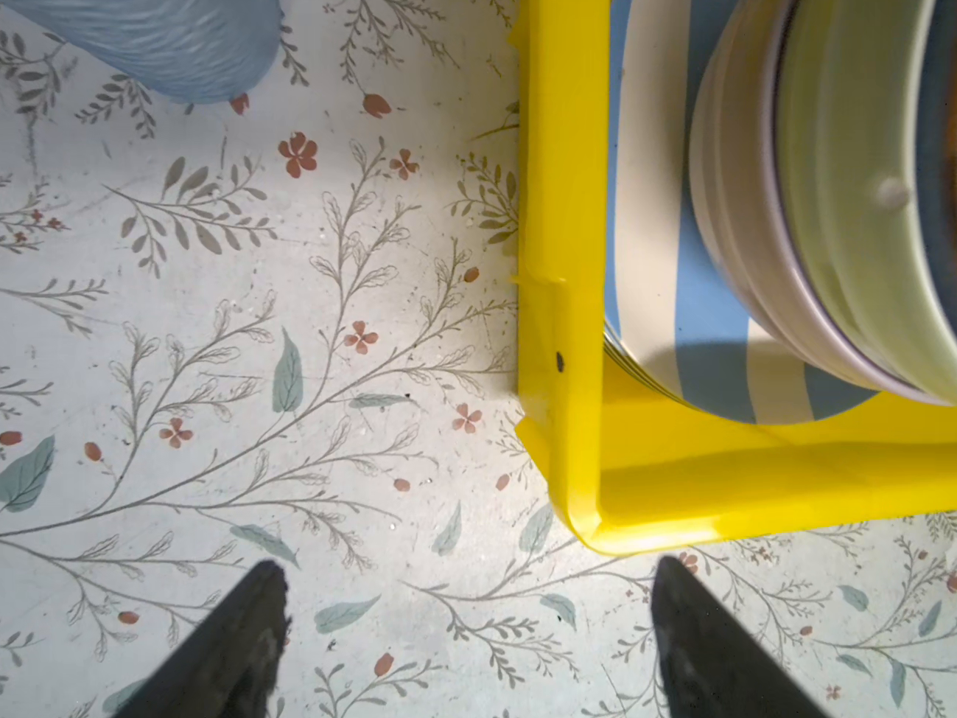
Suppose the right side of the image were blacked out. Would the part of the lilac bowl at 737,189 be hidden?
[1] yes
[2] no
1
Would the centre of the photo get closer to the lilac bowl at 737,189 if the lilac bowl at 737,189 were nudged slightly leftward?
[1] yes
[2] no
1
